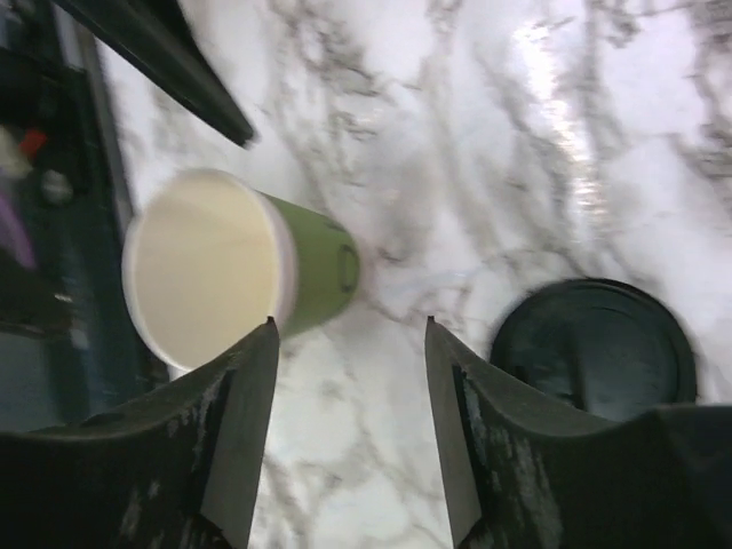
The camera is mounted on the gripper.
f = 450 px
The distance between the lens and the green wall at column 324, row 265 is 21.2 cm.
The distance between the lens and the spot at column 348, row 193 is 28.3 cm.
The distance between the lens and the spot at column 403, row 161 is 26.7 cm.
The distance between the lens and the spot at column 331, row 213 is 28.9 cm.
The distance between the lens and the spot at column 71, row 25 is 39.3 cm.
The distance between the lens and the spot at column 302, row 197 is 29.8 cm.
